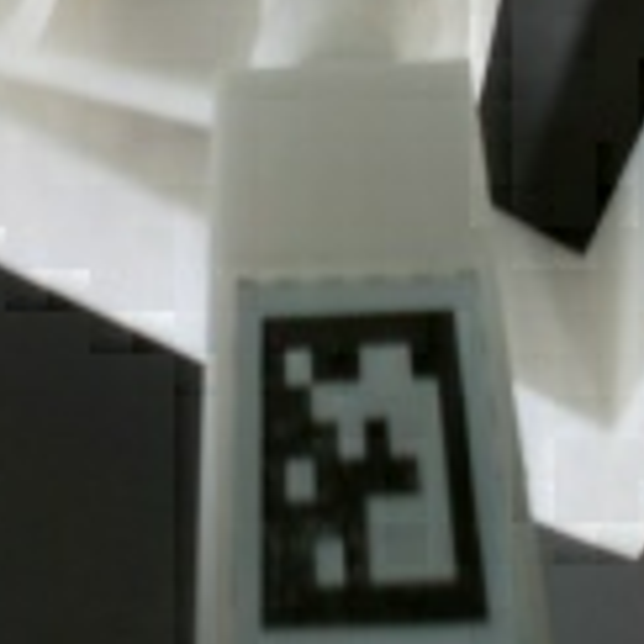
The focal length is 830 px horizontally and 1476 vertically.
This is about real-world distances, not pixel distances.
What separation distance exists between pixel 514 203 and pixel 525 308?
0.014m

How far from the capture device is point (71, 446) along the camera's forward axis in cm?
21.6

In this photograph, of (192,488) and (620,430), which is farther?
(192,488)

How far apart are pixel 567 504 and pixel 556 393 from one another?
0.018 meters

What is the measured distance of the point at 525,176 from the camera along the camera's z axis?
17.6 centimetres

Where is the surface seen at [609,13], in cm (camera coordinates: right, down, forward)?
(5.5, -3.3, 16.0)

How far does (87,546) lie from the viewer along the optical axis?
23.3cm

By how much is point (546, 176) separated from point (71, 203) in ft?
0.315

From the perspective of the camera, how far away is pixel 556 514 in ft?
0.586

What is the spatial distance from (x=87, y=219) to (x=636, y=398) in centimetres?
10.5

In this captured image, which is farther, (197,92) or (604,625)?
(604,625)

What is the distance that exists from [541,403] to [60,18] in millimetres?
99

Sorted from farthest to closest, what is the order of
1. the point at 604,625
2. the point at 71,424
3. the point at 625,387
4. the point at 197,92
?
the point at 604,625 → the point at 71,424 → the point at 625,387 → the point at 197,92

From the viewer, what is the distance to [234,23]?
0.479 feet

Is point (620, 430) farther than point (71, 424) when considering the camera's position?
No

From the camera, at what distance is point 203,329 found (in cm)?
15.9

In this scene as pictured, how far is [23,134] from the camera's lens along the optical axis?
0.142 meters

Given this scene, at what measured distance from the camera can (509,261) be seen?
17.5cm

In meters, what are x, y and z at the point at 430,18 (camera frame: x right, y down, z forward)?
(0.019, -0.030, 0.148)

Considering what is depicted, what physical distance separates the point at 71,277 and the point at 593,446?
10.4cm

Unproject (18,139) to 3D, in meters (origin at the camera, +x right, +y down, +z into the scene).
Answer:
(-0.052, -0.018, 0.143)

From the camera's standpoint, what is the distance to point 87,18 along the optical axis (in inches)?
5.53

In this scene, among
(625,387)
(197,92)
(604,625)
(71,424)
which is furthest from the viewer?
(604,625)
